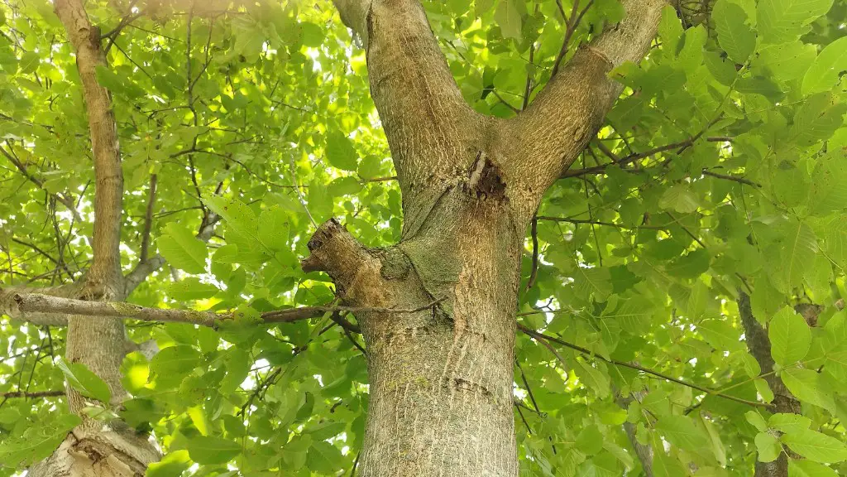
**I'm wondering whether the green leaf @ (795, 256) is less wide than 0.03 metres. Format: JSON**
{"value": false}

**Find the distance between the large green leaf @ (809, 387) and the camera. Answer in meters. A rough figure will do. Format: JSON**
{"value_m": 0.98}

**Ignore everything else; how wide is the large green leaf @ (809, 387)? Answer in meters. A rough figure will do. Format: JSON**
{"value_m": 0.05}

